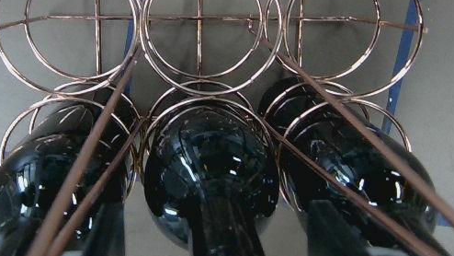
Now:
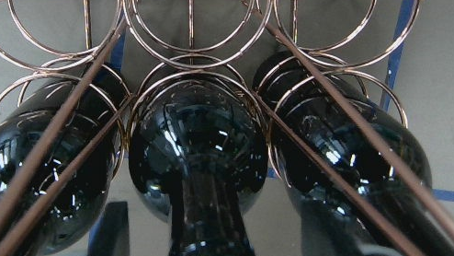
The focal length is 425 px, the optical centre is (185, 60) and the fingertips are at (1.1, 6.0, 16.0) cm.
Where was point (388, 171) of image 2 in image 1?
[395, 194]
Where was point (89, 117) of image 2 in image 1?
[103, 140]
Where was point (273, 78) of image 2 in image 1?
[279, 104]
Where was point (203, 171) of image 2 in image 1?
[219, 196]
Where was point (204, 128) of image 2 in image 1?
[218, 154]
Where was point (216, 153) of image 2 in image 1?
[231, 178]
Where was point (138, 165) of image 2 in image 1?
[153, 189]
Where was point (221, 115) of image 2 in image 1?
[233, 141]
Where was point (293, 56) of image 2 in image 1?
[301, 84]
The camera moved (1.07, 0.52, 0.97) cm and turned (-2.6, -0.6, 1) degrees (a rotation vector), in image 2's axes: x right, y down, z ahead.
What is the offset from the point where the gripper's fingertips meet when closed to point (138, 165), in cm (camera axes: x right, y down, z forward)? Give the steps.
Same point in image 1: (153, 189)
Lens distortion: small
Without the rotation = (153, 189) rotated by (2.6, 0.6, -1) degrees = (160, 169)
Disparity in x = 160 - 138 = 22 px
Pixels from centre = 160 - 185 = -25 px
Depth = (focal length × move right - pixels from centre × move ahead) / disparity = (425 × 1.07 - (-25) × 0.97) / 22 = (454.75 - (-24.25)) / 22 = 479 / 22 = 21.8 cm
Right of the camera = (x - centre x) × depth / focal length = (138 - 185) × 21.8 / 425 = -2.4 cm
Down from the camera = (y - centre y) × depth / focal length = (165 - 60) × 21.8 / 425 = 5.4 cm
Offset = (right, down, depth) - fingertips = (-2.4, 5.4, 21.8) - (1.1, 6.0, 16.0) = (-3.5, -0.6, 5.8) cm
Would the fingertips close on that exact spot? no
